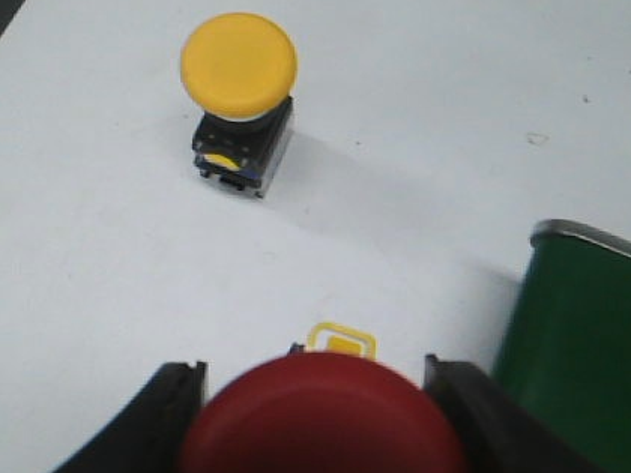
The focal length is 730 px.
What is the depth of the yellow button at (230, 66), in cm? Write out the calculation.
Physical size ~ 3.7 cm
Edge pixels: (181, 66), (296, 66)
Apparent size = 296 - 181 = 115 px
Distance from the camera = focal length * physical size / apparent size = 730 * 3.7 / 115 = 23.5 cm
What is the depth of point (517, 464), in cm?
8.6
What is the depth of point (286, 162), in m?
0.31
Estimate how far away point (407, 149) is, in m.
0.32
